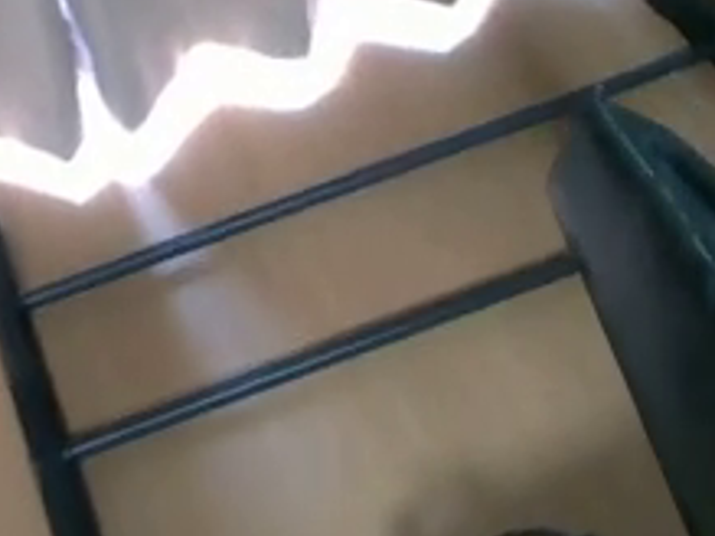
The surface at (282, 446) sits 91 centimetres from the camera.
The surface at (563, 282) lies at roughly 100 centimetres from the camera.
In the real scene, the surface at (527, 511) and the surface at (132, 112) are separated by 52 centimetres, point to point.
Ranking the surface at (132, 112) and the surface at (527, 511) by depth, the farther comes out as the surface at (132, 112).
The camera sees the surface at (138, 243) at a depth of 101 centimetres.
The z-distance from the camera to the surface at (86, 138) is 106 centimetres.
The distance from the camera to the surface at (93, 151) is 106 centimetres.
